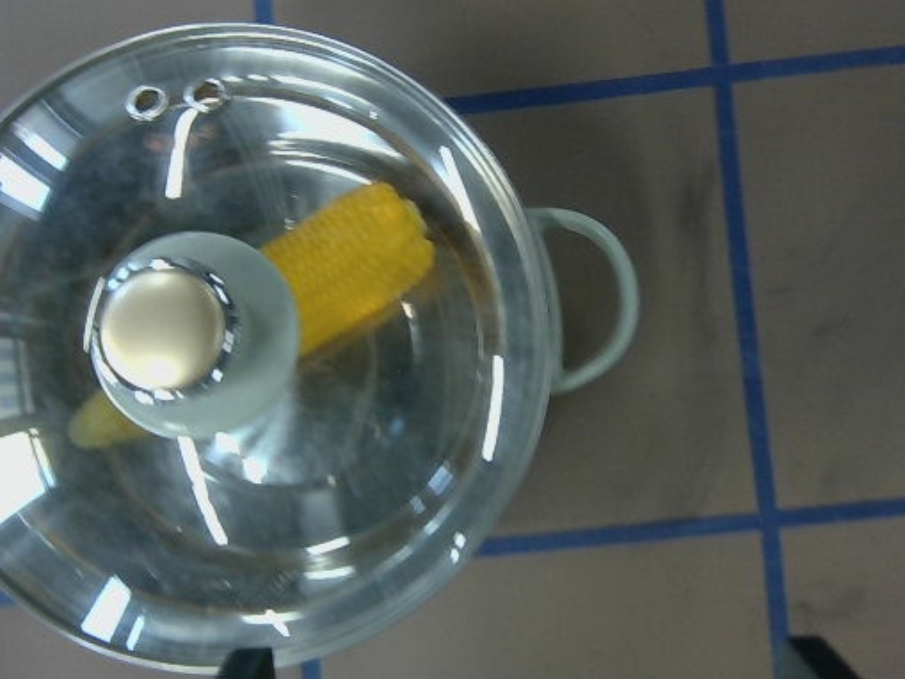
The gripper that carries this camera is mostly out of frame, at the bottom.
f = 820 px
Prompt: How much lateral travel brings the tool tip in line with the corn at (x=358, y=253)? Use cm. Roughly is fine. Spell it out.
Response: left by five centimetres

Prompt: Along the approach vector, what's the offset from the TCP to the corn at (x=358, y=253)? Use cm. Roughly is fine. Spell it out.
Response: seventeen centimetres

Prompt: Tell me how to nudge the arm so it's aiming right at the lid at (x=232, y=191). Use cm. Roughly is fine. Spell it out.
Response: left by eleven centimetres / up by eleven centimetres

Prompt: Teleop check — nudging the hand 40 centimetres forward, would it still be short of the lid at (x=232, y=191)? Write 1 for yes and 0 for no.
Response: 0

